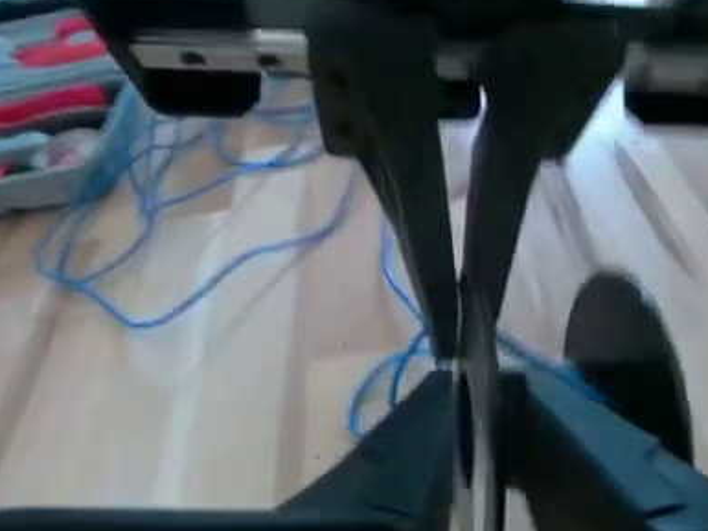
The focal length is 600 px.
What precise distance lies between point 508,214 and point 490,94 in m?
0.033

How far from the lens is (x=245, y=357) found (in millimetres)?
248

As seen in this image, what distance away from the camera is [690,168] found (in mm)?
273

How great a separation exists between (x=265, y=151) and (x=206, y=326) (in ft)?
0.442

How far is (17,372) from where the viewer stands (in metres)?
0.272

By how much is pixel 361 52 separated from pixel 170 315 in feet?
0.551

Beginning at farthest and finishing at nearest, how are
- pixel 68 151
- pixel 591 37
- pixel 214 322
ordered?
pixel 68 151, pixel 214 322, pixel 591 37

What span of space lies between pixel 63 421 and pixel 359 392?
4.73 inches

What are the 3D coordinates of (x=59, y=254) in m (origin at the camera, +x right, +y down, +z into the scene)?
(-0.154, -0.005, 0.329)

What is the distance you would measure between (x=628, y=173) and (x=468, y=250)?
0.517 feet

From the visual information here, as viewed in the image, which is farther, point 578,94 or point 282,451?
point 282,451

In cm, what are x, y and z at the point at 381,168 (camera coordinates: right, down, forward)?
(0.8, -2.7, 16.7)

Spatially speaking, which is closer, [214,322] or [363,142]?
[363,142]

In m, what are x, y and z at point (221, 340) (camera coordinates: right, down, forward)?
(-0.055, 0.032, 0.257)

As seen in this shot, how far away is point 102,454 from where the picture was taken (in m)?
0.229

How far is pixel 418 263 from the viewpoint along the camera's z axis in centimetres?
16.1

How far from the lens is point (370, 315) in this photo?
25.0 centimetres

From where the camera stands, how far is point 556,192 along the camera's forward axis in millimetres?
280

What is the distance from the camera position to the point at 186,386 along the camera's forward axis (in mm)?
244

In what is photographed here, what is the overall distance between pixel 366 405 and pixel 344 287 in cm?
6.3

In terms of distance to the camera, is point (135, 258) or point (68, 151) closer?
point (135, 258)

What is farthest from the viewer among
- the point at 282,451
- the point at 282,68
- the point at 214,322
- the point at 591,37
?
the point at 214,322

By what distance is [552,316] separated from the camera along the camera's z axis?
228 millimetres
